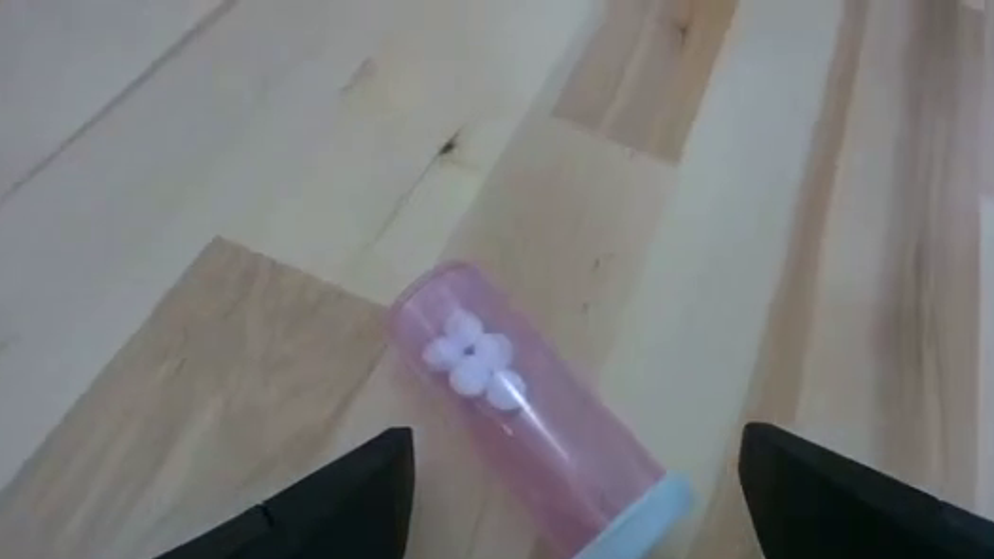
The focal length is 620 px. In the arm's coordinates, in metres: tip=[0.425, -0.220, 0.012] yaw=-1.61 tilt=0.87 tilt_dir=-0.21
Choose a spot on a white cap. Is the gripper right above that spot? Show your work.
White cap: at (635, 531)
Spot straight below the gripper: (566, 467)
Error right in the picture ≈ 0.011 m
Error up in the picture ≈ -0.012 m
Picture right, in the arm's axes = (cos(yaw), sin(yaw)) = (cos(-1.61), sin(-1.61)) = (-0.039, -0.999)
Picture up, in the arm's axes = (-sin(yaw), cos(yaw)) = (0.999, -0.039)
Move = error right × picture right + error up × picture up = 0.011 × (-0.039, -0.999) + (-0.012) × (0.999, -0.039) = (-0.012, -0.011) m
Target = tip + move = (0.425, -0.220) + (-0.012, -0.011) = (0.413, -0.231) m
Distance to move = √((-0.012)² + (-0.011)²) = 0.016 m
Lined up (within 0.02 m)? 0.016 < 0.02, so yes
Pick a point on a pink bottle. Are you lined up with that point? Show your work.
Pink bottle: at (604, 503)
Spot straight below the gripper: (566, 467)
Error right in the picture ≈ 0.007 m
Error up in the picture ≈ -0.006 m
Picture right, in the arm's axes = (cos(yaw), sin(yaw)) = (cos(-1.61), sin(-1.61)) = (-0.039, -0.999)
Picture up, in the arm's axes = (-sin(yaw), cos(yaw)) = (0.999, -0.039)
Move = error right × picture right + error up × picture up = 0.007 × (-0.039, -0.999) + (-0.006) × (0.999, -0.039) = (-0.006, -0.007) m
Target = tip + move = (0.425, -0.220) + (-0.006, -0.007) = (0.419, -0.227) m
Distance to move = √((-0.006)² + (-0.007)²) = 0.009 m
Lined up (within 0.02 m)? 0.009 < 0.02, so yes
